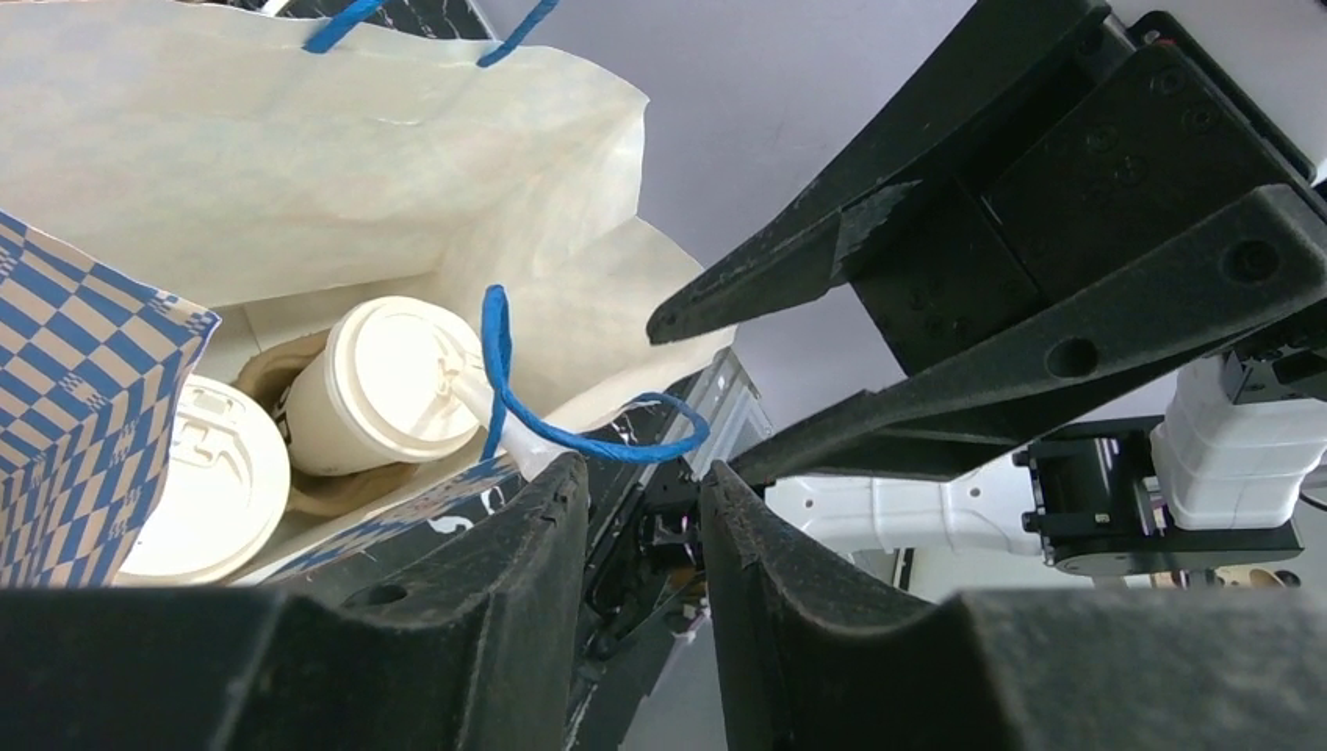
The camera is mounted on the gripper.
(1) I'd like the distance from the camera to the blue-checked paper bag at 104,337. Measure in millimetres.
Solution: Depth: 168 mm.
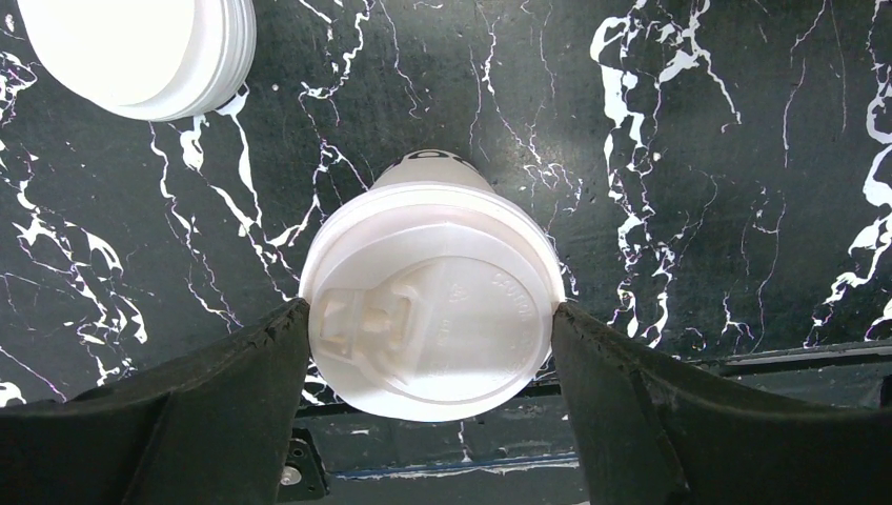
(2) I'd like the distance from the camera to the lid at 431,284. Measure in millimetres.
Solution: Depth: 131 mm.
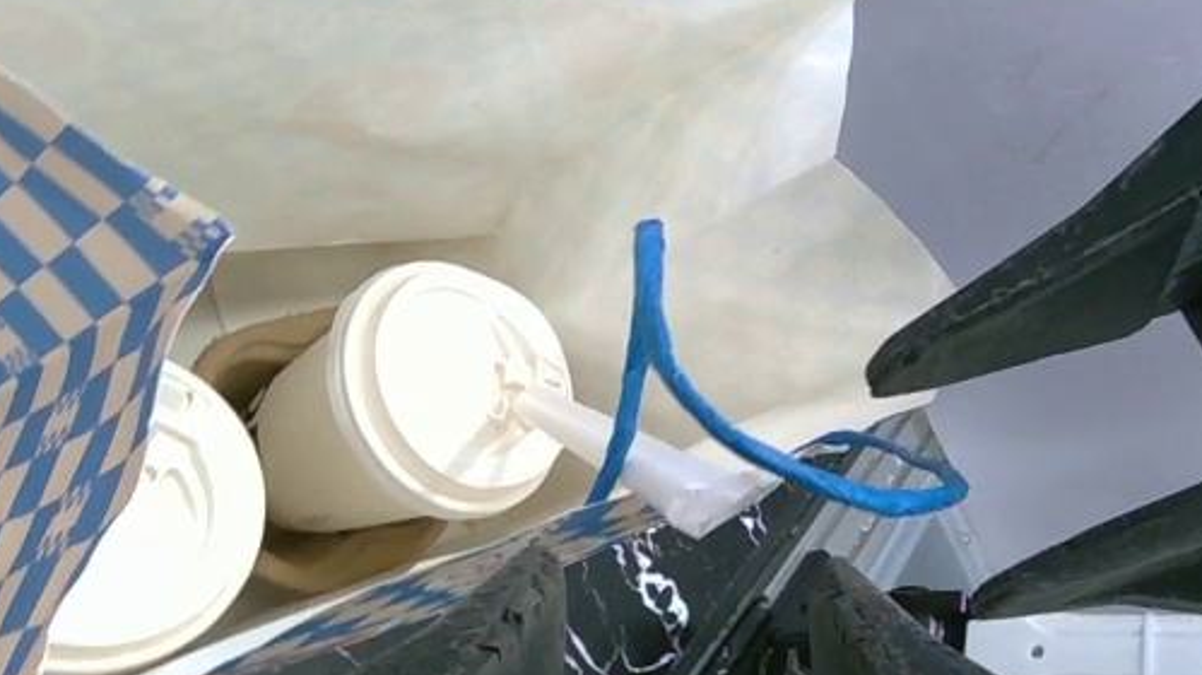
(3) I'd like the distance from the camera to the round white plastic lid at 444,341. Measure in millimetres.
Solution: Depth: 345 mm.
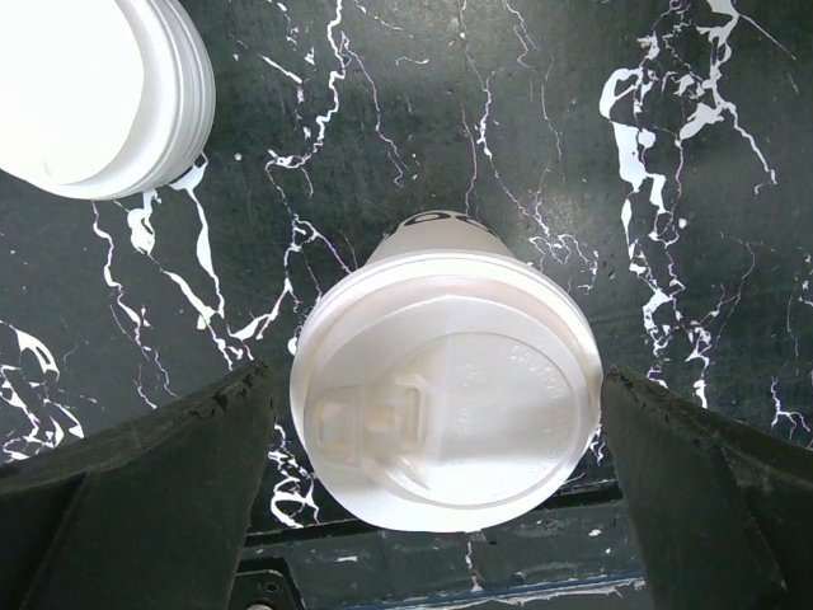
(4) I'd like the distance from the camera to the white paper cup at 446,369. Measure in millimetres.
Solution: Depth: 140 mm.
